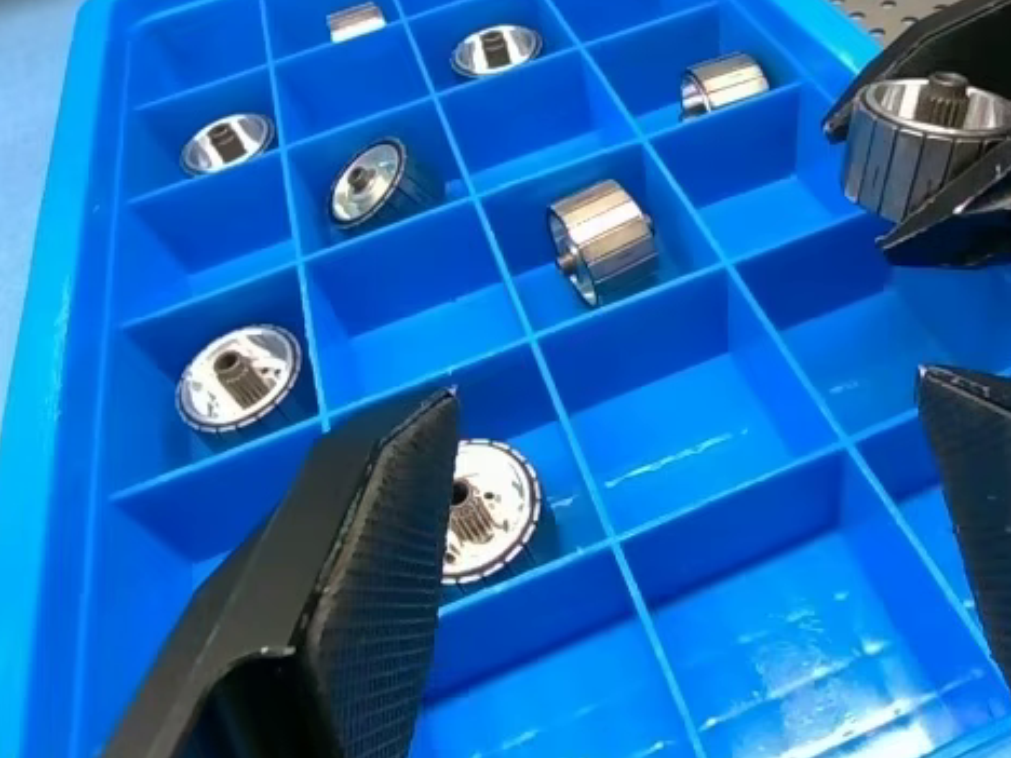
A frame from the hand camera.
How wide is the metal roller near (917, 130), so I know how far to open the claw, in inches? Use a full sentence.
The width across the metal roller near (917, 130) works out to 1.2 in.
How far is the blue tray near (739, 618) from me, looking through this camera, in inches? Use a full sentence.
In this image, the depth of the blue tray near (739, 618) is roughly 7.3 in.
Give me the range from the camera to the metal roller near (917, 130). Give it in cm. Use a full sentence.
Relative to the camera, the metal roller near (917, 130) sits at a depth of 16.0 cm.
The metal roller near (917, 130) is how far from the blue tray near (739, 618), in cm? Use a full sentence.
As the crow flies, the blue tray near (739, 618) to the metal roller near (917, 130) is 11.0 cm.
